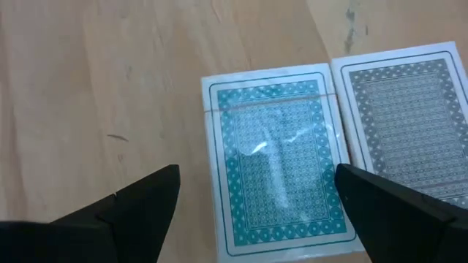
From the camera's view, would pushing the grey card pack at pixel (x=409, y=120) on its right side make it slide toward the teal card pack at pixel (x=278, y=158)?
Yes.
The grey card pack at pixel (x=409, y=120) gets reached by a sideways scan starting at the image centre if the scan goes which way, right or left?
Right.
